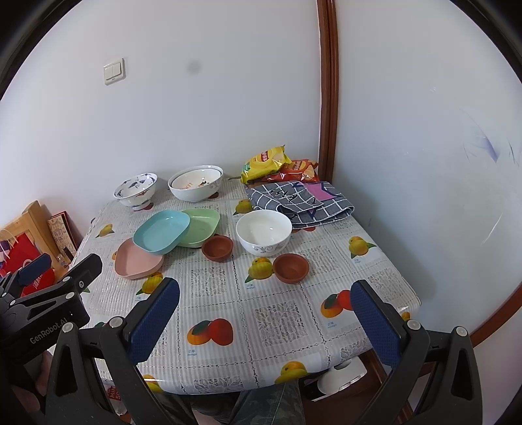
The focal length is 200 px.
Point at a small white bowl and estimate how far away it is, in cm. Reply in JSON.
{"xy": [263, 232], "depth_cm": 48.4}
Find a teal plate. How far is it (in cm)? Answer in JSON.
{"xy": [163, 230], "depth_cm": 46.9}
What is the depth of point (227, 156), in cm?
75.1
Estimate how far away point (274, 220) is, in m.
0.478
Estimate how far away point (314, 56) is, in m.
0.572
